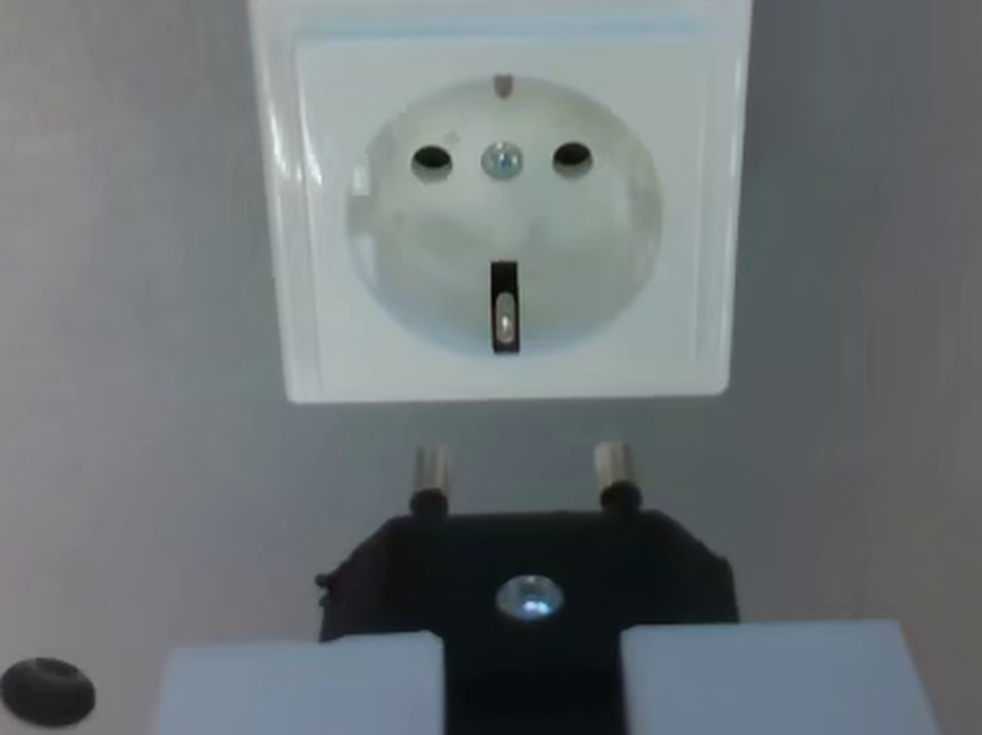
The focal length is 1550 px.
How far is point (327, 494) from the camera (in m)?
0.28
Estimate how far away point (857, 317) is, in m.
0.26
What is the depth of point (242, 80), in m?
0.24
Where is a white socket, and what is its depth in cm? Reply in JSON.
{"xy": [502, 44], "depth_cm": 18.3}
